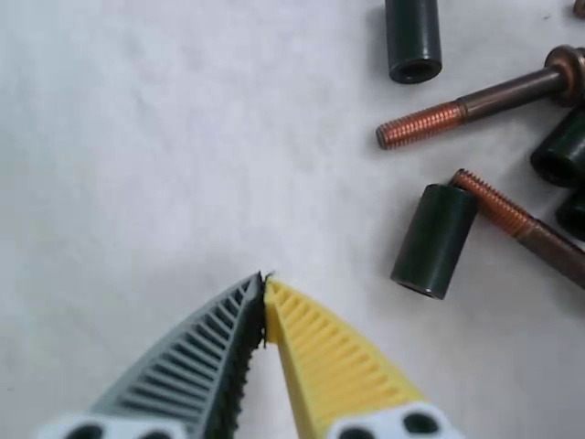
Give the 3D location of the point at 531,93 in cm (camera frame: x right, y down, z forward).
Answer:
(8.6, -4.6, 15.0)

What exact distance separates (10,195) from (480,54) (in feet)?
0.61

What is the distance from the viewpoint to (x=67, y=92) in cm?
16.2

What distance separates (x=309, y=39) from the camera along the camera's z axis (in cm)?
16.4

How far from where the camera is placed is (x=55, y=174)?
155 millimetres

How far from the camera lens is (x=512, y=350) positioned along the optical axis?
0.14 meters

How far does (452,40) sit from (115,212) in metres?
0.14

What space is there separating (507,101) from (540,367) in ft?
0.30

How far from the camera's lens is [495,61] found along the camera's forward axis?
159 millimetres

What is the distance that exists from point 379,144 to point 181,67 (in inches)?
3.27

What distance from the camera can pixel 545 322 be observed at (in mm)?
141

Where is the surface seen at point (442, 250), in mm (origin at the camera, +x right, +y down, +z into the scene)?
(48, 9, 134)

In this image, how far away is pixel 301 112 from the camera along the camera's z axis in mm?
158

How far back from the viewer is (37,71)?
16.4 cm

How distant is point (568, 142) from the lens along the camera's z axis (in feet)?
0.46

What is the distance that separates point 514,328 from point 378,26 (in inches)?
4.86

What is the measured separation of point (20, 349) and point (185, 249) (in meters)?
0.07

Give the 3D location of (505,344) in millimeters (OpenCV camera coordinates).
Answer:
(71, 41, 140)
